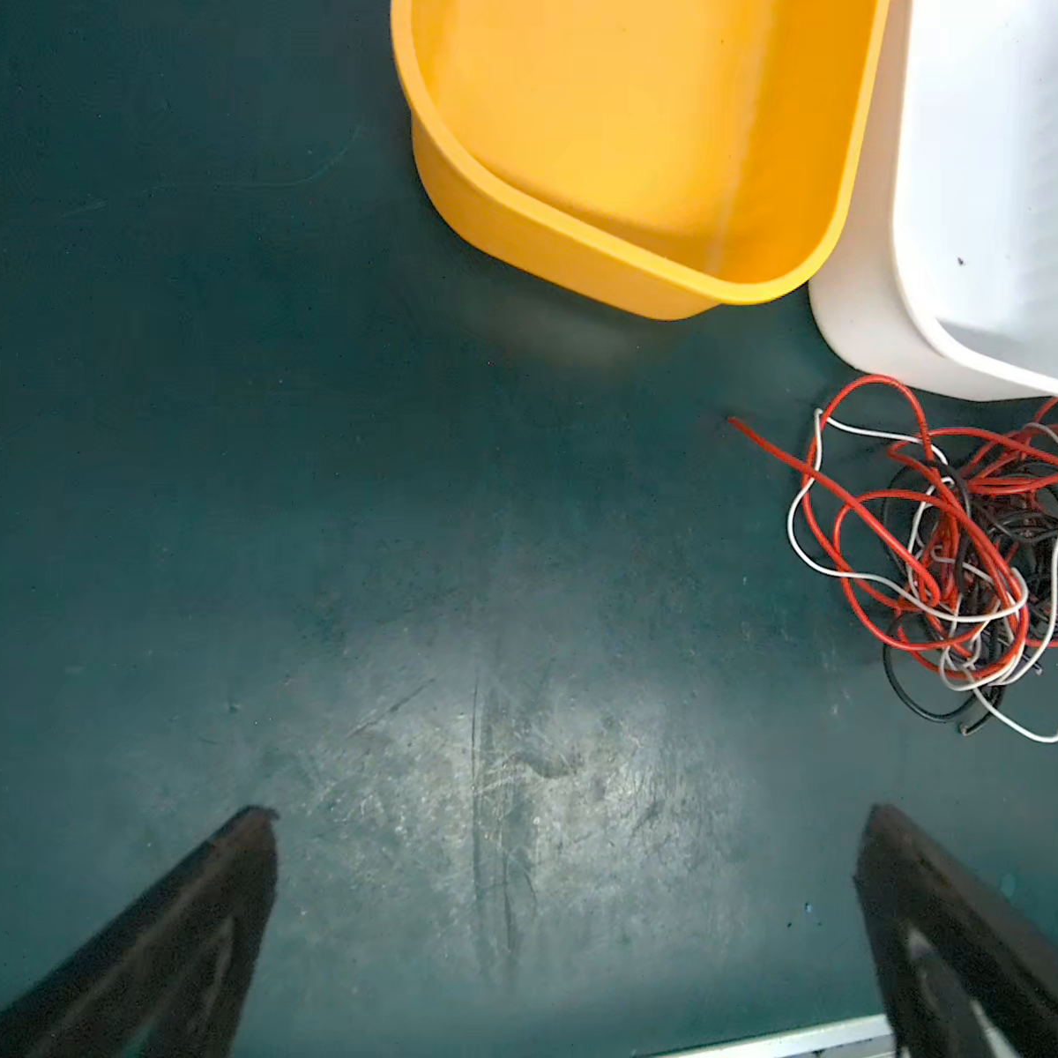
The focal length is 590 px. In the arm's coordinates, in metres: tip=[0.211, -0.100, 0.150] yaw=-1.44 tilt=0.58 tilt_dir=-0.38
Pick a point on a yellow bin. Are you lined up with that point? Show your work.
Yellow bin: pixel (640, 137)
Going straight down, the gripper lands at: (442, 660)
Error right in the image ≈ 0.084 m
Error up in the image ≈ 0.209 m
Image right, in the arm's axes = (cos(yaw), sin(yaw)) = (cos(-1.44), sin(-1.44)) = (0.130, -0.991)
Image up, in the arm's axes = (-sin(yaw), cos(yaw)) = (0.991, 0.130)
Move = error right × image right + error up × image up = 0.084 × (0.130, -0.991) + 0.209 × (0.991, 0.130) = (0.218, -0.056) m
Target = tip + move = (0.211, -0.100) + (0.218, -0.056) = (0.429, -0.156) m
Length of the move = √(0.218² + (-0.056)²) = 0.225 m
Lined up (within 0.02 m)? 0.225 ≥ 0.02, so no
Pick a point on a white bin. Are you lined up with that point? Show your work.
White bin: pixel (993, 284)
Going straight down, the gripper lands at: (442, 660)
Error right in the image ≈ 0.296 m
Error up in the image ≈ 0.173 m
Image right, in the arm's axes = (cos(yaw), sin(yaw)) = (cos(-1.44), sin(-1.44)) = (0.130, -0.991)
Image up, in the arm's axes = (-sin(yaw), cos(yaw)) = (0.991, 0.130)
Move = error right × image right + error up × image up = 0.296 × (0.130, -0.991) + 0.173 × (0.991, 0.130) = (0.210, -0.271) m
Target = tip + move = (0.211, -0.100) + (0.210, -0.271) = (0.421, -0.371) m
Length of the move = √(0.210² + (-0.271)²) = 0.343 m
Lined up (within 0.02 m)? 0.343 ≥ 0.02, so no
